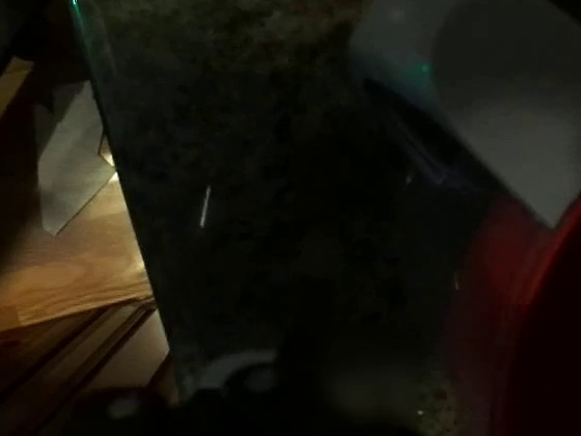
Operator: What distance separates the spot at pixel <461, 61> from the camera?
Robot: About 16 cm
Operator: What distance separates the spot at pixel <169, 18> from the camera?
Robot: About 39 cm
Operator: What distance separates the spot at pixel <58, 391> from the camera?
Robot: About 78 cm
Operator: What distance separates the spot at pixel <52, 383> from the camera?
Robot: About 82 cm
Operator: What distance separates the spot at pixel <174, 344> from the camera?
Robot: About 41 cm
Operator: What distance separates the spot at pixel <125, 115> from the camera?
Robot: About 39 cm
